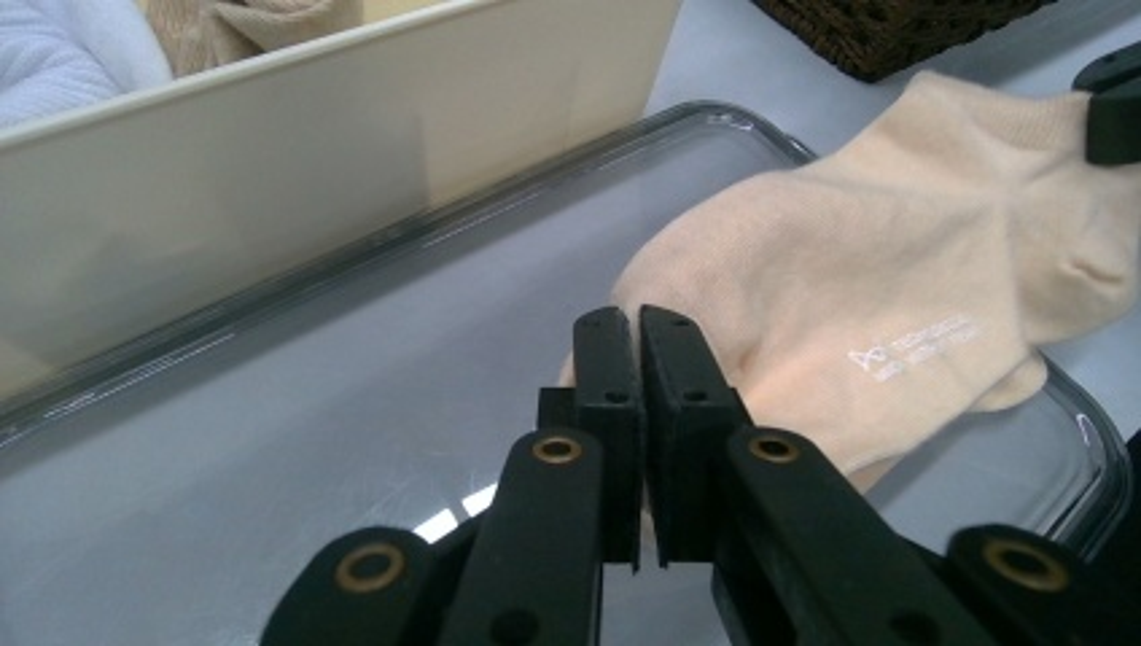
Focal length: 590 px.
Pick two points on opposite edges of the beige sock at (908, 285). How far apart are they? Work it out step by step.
Real size ≈ 7.7 cm
Endpoints: (833, 157), (980, 408)
Size in pixels = √((980 - 833)² + (408 - 157)²) = 291 px
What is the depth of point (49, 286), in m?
0.137
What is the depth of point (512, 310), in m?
0.190
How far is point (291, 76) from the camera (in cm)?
13.3
